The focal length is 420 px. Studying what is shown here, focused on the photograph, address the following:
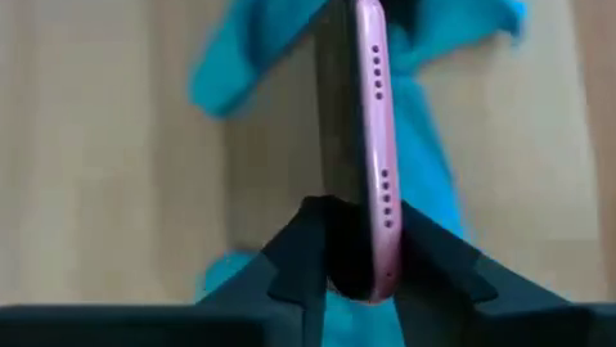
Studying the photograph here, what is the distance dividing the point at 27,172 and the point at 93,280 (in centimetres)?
7.3

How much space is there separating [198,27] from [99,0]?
0.208 feet

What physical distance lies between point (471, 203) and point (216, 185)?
126mm

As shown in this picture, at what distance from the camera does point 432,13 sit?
0.20 meters

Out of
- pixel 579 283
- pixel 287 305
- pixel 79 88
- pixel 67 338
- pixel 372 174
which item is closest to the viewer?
pixel 67 338

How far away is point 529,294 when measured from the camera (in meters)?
0.06

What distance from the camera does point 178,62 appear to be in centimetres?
22.6

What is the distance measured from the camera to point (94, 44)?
0.24 meters

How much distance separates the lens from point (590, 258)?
0.18m

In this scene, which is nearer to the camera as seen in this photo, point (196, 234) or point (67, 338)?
point (67, 338)

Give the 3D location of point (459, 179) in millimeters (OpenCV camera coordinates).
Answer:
(71, 3, 195)

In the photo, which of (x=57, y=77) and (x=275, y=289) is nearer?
(x=275, y=289)

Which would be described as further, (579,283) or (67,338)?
(579,283)

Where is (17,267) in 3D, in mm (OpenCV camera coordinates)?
(-162, 52, 243)

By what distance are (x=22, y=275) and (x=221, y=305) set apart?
237mm

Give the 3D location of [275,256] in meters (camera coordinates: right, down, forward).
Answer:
(-0.006, 0.015, 0.075)

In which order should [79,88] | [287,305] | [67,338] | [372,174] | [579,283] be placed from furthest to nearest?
[79,88] → [579,283] → [372,174] → [287,305] → [67,338]

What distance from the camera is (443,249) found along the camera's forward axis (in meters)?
0.08

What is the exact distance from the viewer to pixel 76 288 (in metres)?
0.23

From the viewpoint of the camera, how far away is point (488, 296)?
61 millimetres

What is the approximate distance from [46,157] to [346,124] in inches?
8.54

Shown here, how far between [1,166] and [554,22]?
0.997 ft

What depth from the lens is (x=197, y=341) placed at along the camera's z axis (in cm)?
3.6
